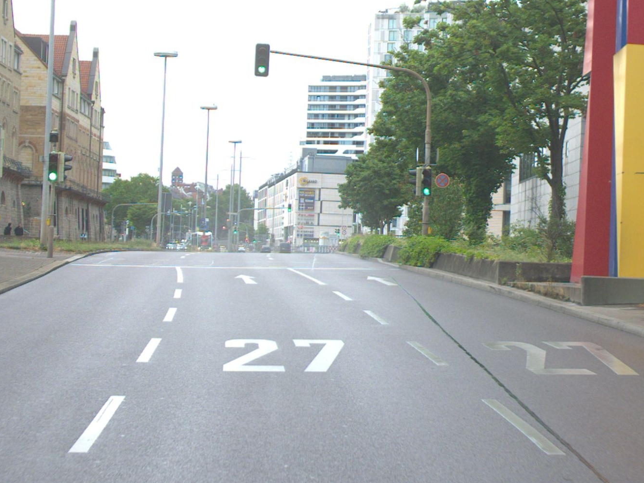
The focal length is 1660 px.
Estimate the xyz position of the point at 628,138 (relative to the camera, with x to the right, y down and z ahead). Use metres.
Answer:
(5.76, -1.93, 31.07)

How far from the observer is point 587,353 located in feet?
60.5

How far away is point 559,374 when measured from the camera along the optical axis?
1592cm

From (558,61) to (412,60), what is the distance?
1531 cm

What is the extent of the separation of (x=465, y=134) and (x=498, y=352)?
39144 mm

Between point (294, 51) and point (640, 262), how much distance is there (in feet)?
78.0

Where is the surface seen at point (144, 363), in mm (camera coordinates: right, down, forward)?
(-1736, 1184, 16248)

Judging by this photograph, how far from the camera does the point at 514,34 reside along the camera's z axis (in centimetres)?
4161

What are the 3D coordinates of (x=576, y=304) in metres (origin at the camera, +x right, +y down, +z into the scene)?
(3.97, 0.98, 25.84)

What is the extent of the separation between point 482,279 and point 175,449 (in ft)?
80.2

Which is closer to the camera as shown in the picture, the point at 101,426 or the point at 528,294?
the point at 101,426

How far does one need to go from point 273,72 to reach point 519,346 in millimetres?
31002

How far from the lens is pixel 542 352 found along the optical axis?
18.3m

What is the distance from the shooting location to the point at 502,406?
1334 centimetres

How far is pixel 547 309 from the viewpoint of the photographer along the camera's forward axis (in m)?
26.4

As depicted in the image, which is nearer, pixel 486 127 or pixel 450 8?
pixel 450 8

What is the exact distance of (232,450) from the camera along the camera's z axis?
10.6 metres

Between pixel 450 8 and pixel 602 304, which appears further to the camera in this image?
pixel 450 8

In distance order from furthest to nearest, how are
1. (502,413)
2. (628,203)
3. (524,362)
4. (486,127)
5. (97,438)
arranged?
(486,127) > (628,203) > (524,362) > (502,413) > (97,438)

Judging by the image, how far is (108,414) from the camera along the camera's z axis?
12282 mm

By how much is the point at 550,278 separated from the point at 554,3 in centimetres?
1106

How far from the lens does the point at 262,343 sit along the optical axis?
1927 centimetres

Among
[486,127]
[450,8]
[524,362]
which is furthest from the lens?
[486,127]
